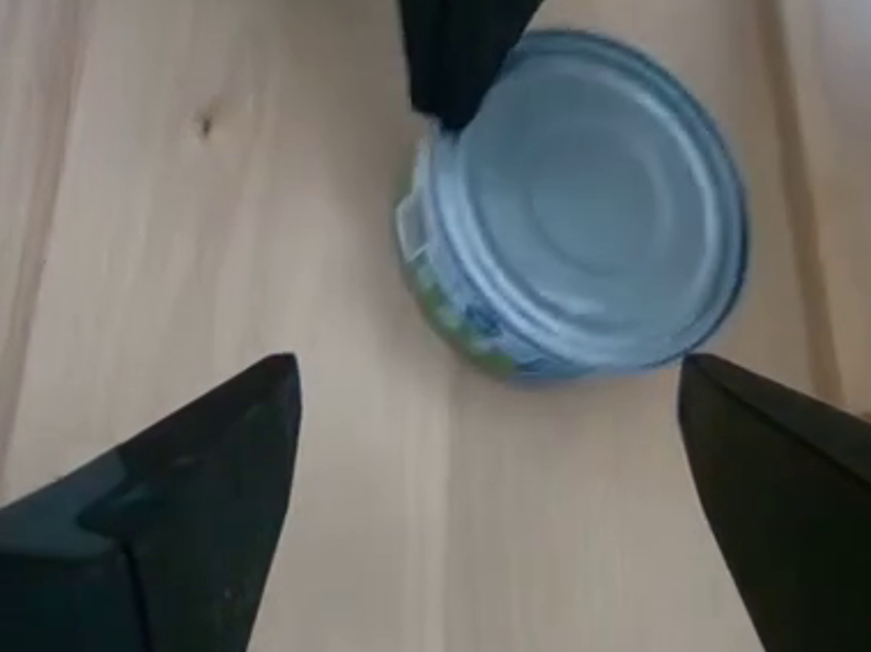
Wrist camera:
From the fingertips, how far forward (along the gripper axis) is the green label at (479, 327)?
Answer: 5.5 centimetres.
